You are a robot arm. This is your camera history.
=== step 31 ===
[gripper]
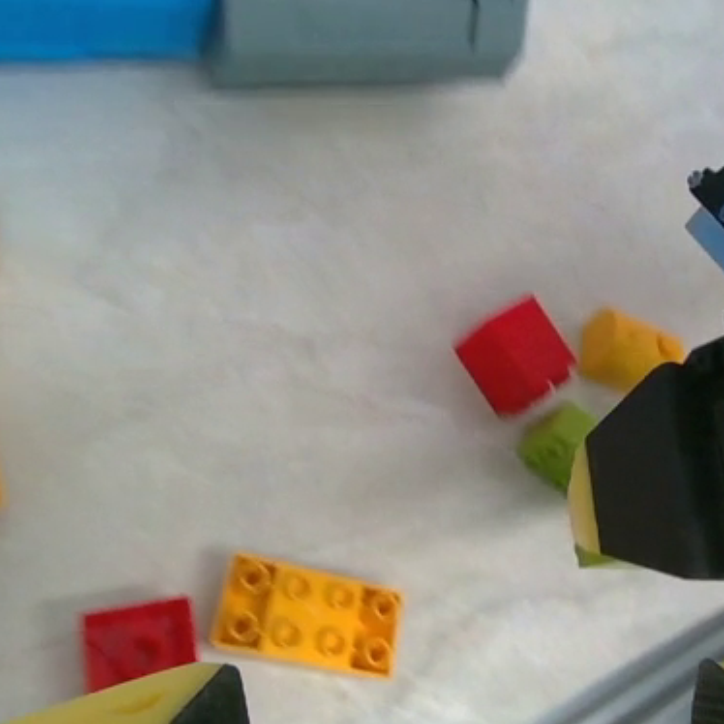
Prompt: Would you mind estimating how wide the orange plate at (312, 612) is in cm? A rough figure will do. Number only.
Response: 3

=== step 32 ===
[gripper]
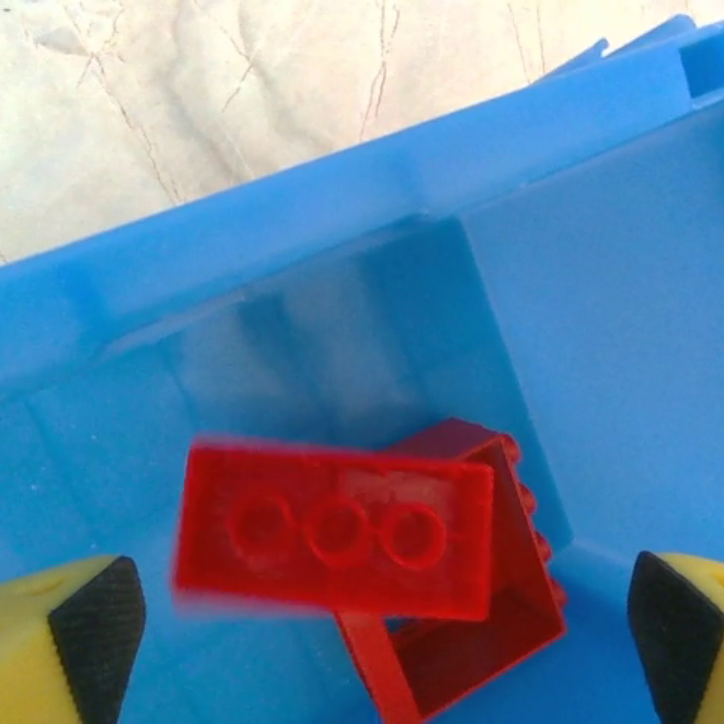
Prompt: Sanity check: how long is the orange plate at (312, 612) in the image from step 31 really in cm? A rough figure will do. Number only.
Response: 6

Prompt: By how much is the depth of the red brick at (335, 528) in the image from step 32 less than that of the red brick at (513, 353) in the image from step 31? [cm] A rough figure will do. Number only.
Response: 21

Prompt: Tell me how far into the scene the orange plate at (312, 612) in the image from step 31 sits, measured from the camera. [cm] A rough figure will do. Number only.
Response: 26

